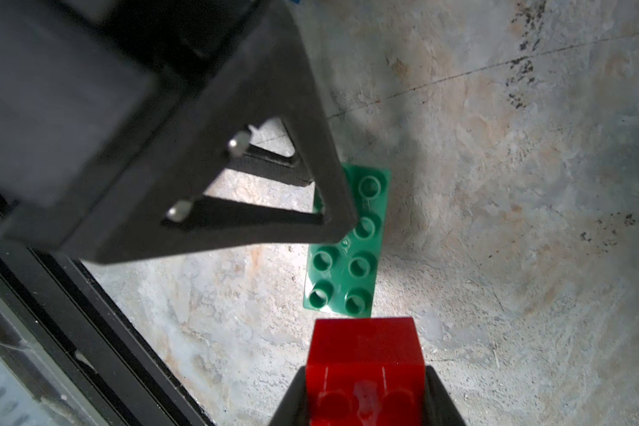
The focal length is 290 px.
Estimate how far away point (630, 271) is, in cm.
15.8
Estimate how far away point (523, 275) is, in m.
0.163
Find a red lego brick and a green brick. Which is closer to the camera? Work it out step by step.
Red lego brick: pixel (364, 373), depth ≈ 7.6 cm
Green brick: pixel (341, 277), depth ≈ 13.0 cm
Comparison: 7.6 < 13.0
Closer to the camera: red lego brick
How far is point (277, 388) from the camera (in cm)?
18.6
